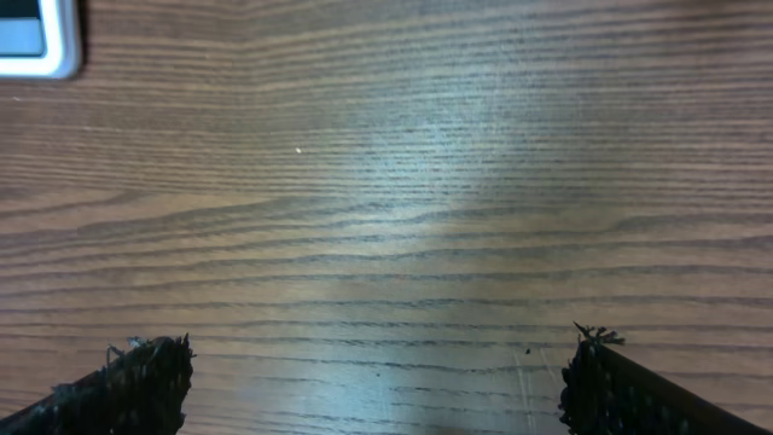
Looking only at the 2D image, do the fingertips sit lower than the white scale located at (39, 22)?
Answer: yes
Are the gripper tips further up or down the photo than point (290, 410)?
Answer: up
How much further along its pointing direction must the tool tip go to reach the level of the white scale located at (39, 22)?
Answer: 12 centimetres
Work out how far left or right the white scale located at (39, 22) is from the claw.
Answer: left: 16 centimetres
